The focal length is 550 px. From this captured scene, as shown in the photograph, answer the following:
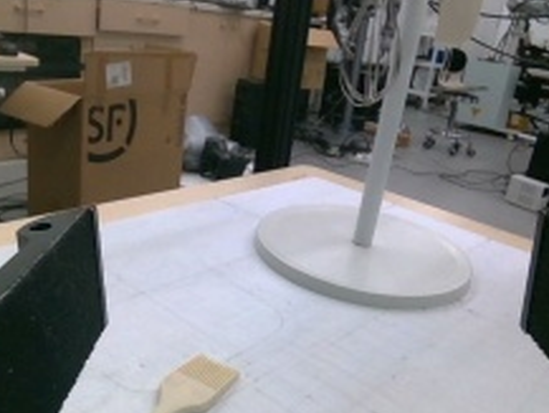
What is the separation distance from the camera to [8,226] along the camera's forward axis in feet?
1.640

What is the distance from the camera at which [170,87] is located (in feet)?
6.608

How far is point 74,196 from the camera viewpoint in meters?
1.805

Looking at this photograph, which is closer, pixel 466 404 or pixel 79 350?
pixel 79 350

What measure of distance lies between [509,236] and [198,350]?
45.1cm

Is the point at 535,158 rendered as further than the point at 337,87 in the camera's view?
No

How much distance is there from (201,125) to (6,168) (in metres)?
0.933

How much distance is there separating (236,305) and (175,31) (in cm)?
297.7

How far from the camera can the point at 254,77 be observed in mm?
3585

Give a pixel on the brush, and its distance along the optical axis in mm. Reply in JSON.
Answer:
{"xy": [160, 411], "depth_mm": 294}

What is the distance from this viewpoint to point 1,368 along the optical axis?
0.060 m

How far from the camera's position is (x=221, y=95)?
11.551ft

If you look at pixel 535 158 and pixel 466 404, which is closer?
pixel 466 404

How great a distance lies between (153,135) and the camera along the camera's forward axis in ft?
6.556

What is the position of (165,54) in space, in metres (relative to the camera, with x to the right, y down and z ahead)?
(-0.389, -0.540, 1.946)

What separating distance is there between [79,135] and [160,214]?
127.8 centimetres

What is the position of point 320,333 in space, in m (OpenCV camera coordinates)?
(0.032, 0.091, 0.398)

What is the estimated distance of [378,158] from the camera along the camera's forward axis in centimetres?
50.8
